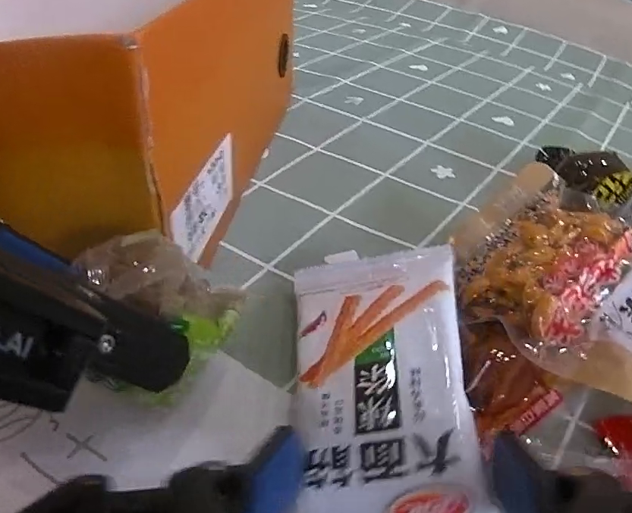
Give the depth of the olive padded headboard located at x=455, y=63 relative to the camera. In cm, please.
not in this picture

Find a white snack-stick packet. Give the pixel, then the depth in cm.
x=382, y=375, 15.3 cm

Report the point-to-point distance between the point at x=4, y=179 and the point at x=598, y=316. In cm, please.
about 21.6 cm

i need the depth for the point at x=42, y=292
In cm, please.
about 8.8 cm

